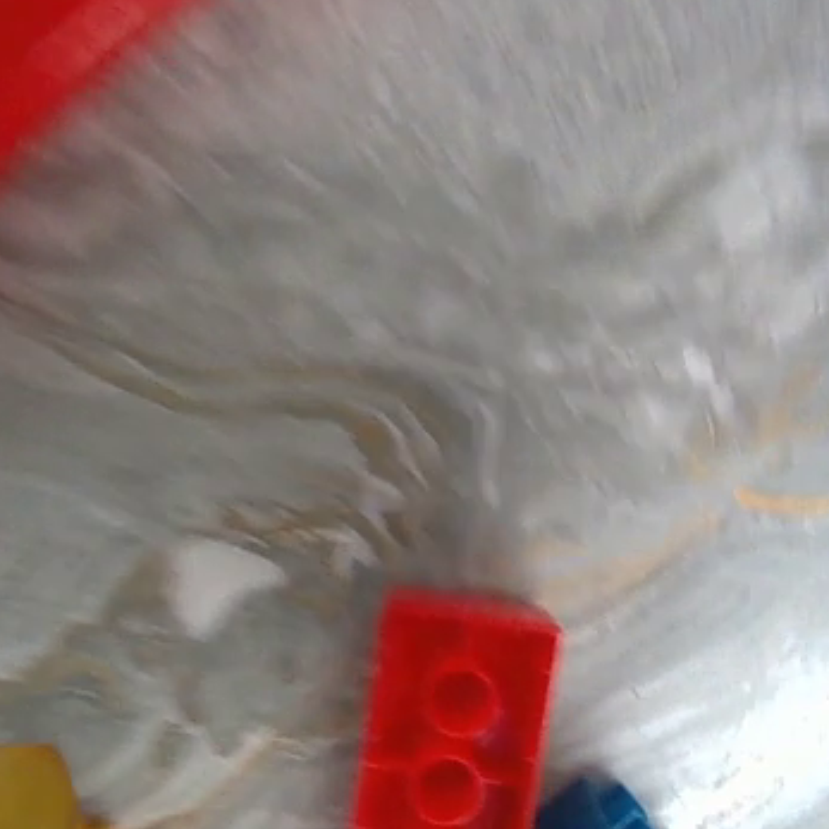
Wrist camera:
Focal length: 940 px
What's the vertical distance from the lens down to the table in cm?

about 18.7 centimetres

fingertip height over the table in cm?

about 9.4 centimetres

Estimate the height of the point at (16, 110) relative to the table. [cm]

about 3.2 centimetres

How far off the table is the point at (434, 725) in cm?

about 2.3 centimetres

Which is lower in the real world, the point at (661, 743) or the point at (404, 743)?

the point at (661, 743)

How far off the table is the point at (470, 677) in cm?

about 2.3 centimetres

